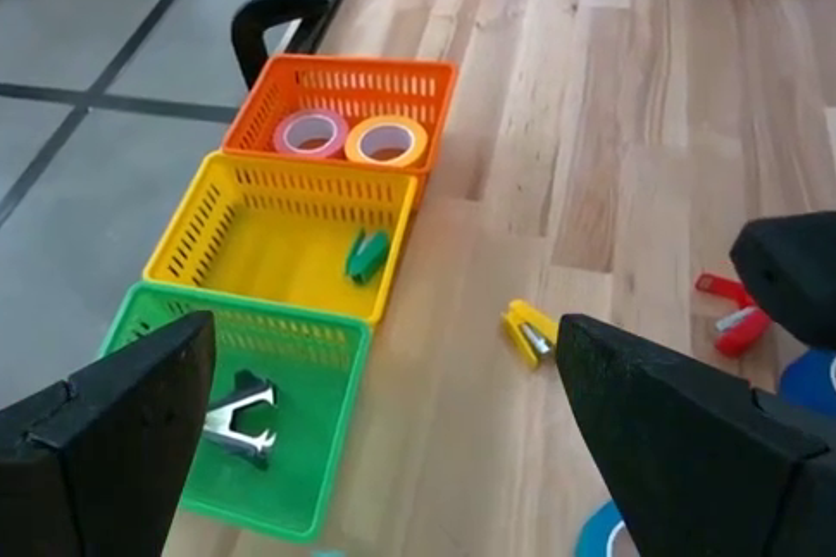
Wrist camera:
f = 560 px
**Question:** Hooking the silvery staple remover at pixel [221, 421] and towing it rightward across the picture would take it which way, away from the centre or toward the centre?
**Answer:** Toward the centre

**Question:** If the picture loses rows of pixels from its top, does the pink roll at pixel [307, 133] outlast the silvery staple remover at pixel [221, 421]?
**Answer:** No

**Question:** Would the yellow basket at pixel [235, 211] be cut away before the middle if you cropped the photo bit by bit from its left side?
**Answer:** Yes

**Question:** Moving from the silvery staple remover at pixel [221, 421] to the yellow roll at pixel [383, 142], does the horizontal pixel coordinate increase?
**Answer:** Yes

**Question:** Which side of the photo is the yellow basket at pixel [235, 211] not on, left or right?
**Answer:** Right

